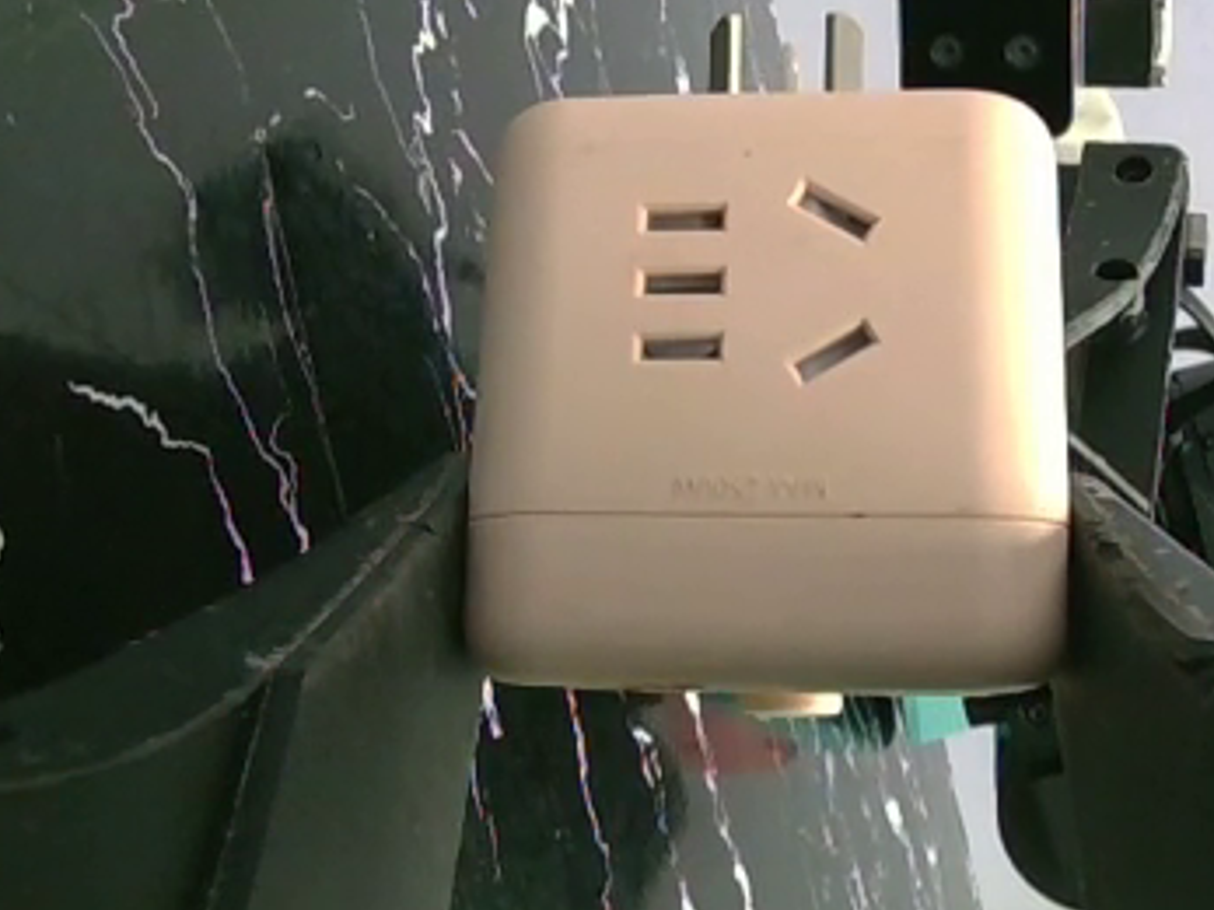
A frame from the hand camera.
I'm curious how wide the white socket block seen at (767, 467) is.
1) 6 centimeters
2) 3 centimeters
1
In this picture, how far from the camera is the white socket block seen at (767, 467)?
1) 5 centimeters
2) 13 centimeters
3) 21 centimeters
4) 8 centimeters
2
